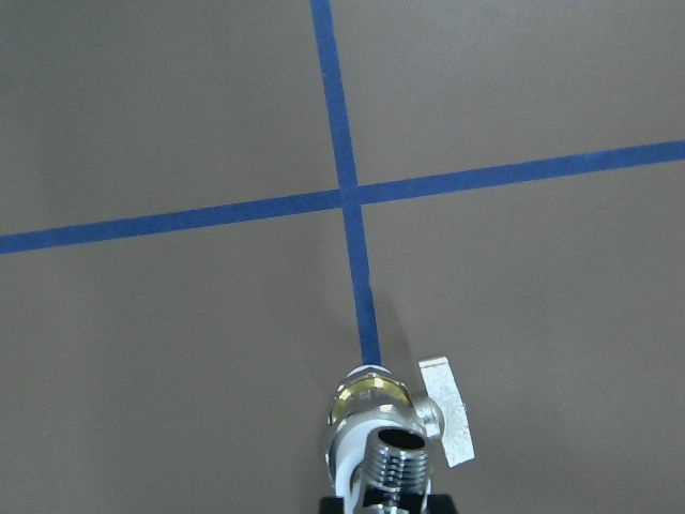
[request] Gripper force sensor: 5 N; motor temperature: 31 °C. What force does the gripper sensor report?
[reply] The gripper force sensor reports 5 N.
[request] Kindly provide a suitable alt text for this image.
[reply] A threaded metal fitting is seen from above on a grey surface with crossing blue lines.
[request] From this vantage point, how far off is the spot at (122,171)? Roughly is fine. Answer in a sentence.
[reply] The spot at (122,171) sits about 267 millimeters away.
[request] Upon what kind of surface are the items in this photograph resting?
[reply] A plain grey surface marked with crossing blue lines.
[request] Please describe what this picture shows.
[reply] A metallic fitting with a threaded end and a flat, pale handle-like piece at its side appears near the bottom of a grey surface crossed by two blue lines.
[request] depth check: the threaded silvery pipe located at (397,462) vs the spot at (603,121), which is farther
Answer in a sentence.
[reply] The spot at (603,121) sits farther back.
